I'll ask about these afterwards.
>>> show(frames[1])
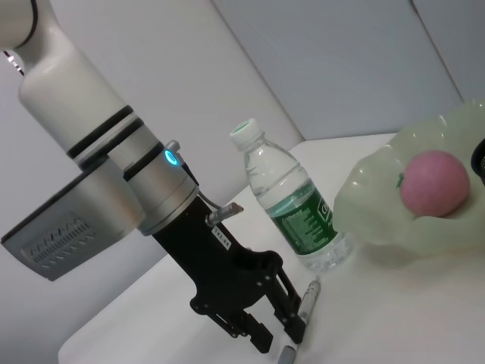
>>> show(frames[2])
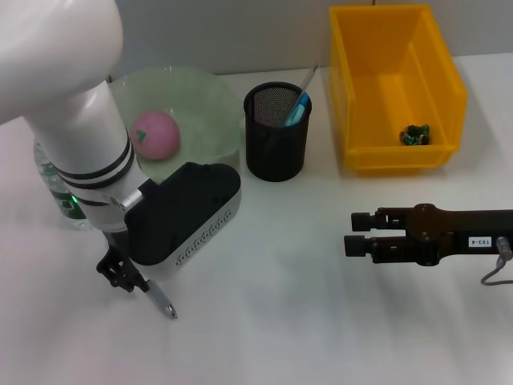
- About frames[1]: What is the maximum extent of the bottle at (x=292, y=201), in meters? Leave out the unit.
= 0.178
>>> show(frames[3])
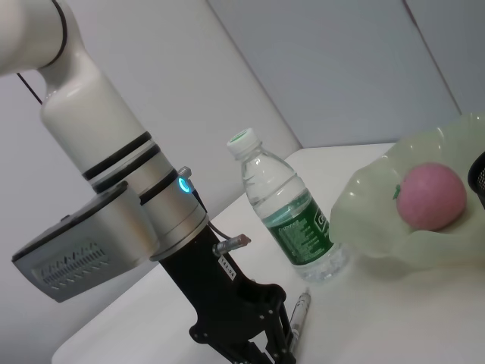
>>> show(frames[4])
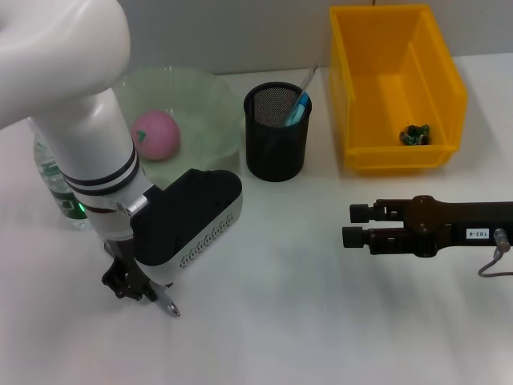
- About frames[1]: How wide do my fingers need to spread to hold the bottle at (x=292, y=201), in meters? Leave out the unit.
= 0.058
